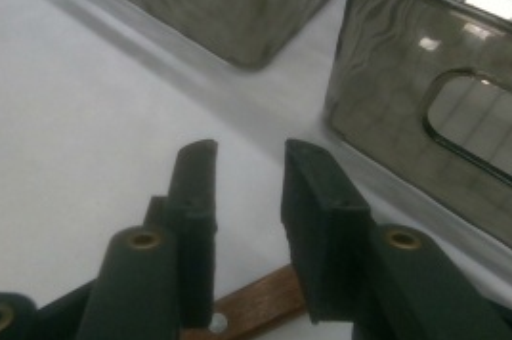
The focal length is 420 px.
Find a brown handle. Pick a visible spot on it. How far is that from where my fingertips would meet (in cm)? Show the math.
Where the fingertips would meet: pixel (245, 177), depth ≈ 11.2 cm
Brown handle: pixel (258, 308), depth ≈ 12.5 cm
Forward = object depth - fingertip depth = 12.5 - 11.2 = 1.3 cm
Right of the fingertips ≈ 0.5 cm
Down from the fingertips ≈ 4.1 cm
Total distance = √(forward² + right² + down²) = √(1.3² + 0.5² + 4.1²) = 4.3 cm
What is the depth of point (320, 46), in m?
0.19
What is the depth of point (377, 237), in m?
0.07
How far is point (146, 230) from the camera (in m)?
0.07
